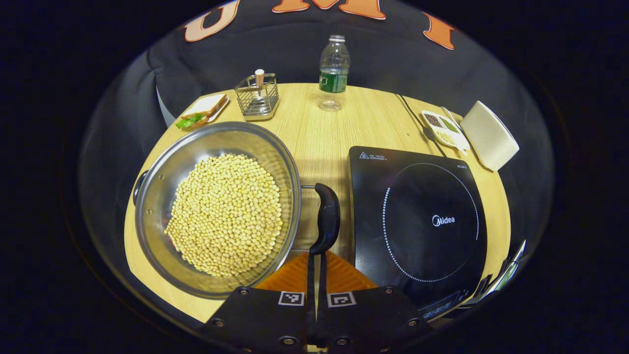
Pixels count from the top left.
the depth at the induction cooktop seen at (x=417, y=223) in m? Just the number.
0.149
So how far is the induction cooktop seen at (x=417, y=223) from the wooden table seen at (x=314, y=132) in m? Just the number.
0.250
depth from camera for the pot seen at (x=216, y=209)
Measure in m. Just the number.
0.195
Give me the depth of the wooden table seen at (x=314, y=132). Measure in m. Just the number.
0.294
